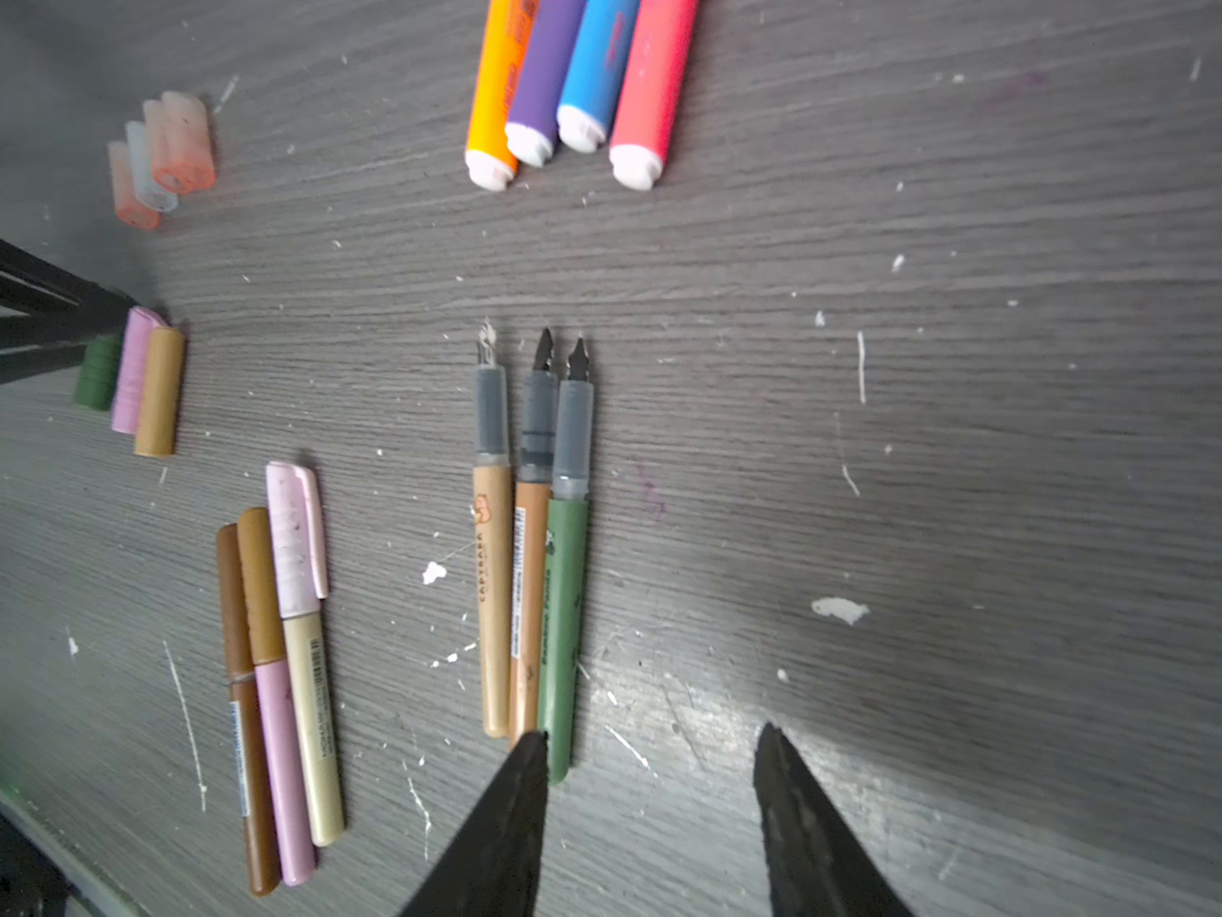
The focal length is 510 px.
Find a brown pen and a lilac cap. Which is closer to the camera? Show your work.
Brown pen: pixel (263, 857), depth ~ 20.5 cm
Lilac cap: pixel (146, 319), depth ~ 24.7 cm
Compare the depths: 20.5 < 24.7
Answer: brown pen
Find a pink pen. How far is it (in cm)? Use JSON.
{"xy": [299, 542], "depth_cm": 19.8}
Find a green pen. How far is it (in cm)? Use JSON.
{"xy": [573, 409], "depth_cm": 15.3}
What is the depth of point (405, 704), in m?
0.19
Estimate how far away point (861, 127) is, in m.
0.13
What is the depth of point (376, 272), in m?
0.20
